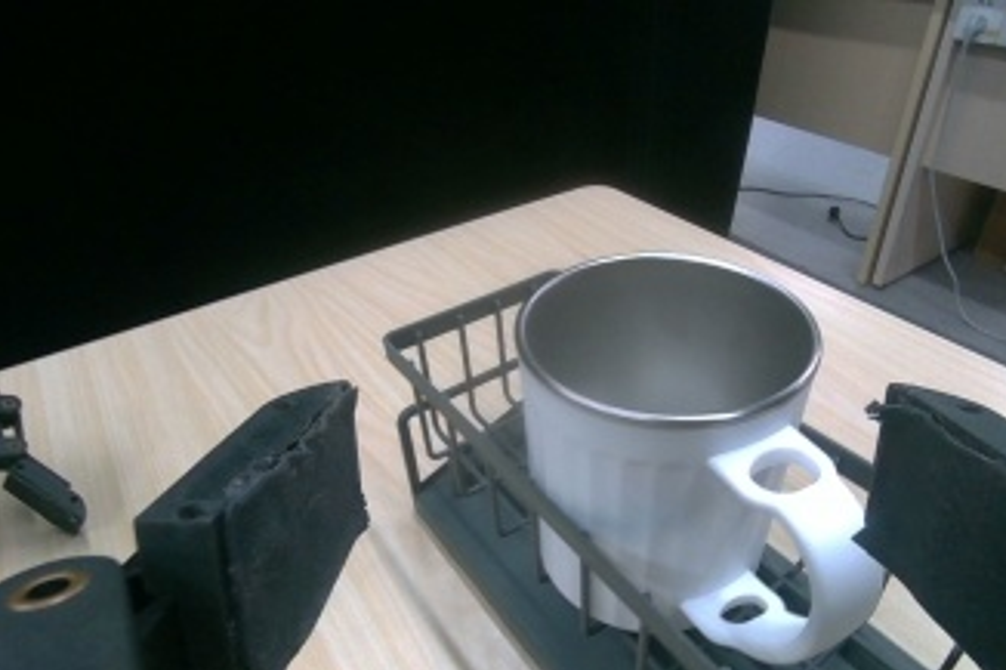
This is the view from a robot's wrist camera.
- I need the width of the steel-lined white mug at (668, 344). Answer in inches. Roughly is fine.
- 3 inches
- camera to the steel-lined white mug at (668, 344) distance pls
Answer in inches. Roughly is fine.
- 9 inches
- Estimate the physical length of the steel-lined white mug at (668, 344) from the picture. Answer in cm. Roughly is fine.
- 13 centimetres
